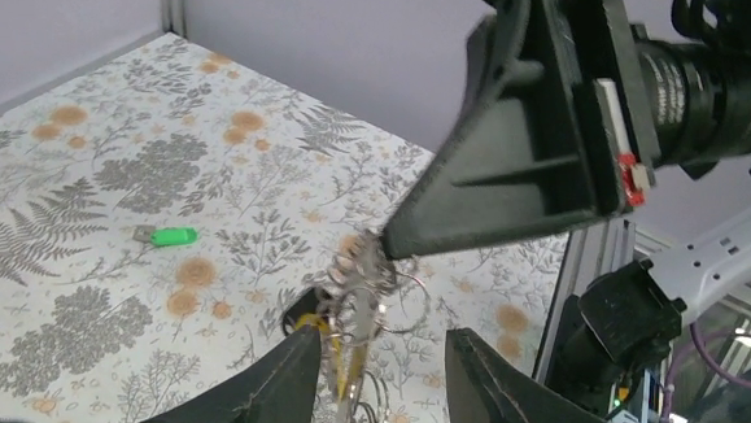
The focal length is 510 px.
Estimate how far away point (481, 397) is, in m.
0.098
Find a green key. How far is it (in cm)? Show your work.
Location: (171, 234)
Opposite edges: (134, 235), (196, 237)
Size in the image = √((196 − 134)² + (237 − 235)²) = 62 px
True size ≈ 6.4 cm
Distance = focal length × true size ÷ size in the image = 510 × 6.4 ÷ 62 = 52.6 cm
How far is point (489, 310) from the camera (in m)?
0.591
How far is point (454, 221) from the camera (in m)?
0.188
